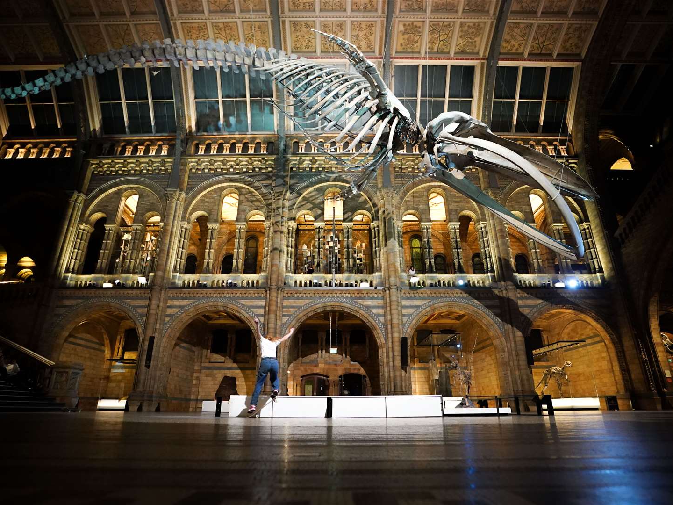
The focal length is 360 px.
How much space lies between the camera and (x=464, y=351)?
16.7m

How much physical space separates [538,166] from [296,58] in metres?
5.83

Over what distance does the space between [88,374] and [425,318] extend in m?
14.6

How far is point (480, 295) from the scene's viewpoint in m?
13.5

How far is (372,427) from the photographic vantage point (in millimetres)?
3330

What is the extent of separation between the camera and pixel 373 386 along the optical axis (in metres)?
16.1

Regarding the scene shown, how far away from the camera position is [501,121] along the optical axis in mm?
16814

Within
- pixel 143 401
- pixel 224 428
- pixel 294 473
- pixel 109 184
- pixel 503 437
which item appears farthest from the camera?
pixel 109 184

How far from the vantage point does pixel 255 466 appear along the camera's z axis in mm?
974

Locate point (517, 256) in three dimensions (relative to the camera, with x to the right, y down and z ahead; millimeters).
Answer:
(9425, 231, 18712)

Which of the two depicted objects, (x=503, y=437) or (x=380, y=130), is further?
(x=380, y=130)

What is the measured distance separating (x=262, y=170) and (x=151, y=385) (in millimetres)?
9519

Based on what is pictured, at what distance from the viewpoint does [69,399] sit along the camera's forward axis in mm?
9898

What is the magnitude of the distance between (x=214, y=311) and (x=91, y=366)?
674 centimetres

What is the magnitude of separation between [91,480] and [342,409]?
6.14 meters

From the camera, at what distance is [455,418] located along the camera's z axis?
7546mm

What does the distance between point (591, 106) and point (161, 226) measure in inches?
752

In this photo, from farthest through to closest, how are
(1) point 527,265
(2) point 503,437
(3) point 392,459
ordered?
(1) point 527,265 → (2) point 503,437 → (3) point 392,459

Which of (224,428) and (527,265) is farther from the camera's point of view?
(527,265)

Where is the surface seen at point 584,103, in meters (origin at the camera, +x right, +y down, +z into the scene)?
(10.82, -6.50, 15.66)

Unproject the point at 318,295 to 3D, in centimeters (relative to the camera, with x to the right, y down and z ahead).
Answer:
(-71, 162, 1358)

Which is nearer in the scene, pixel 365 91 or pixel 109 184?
pixel 365 91

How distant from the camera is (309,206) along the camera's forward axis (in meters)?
15.4
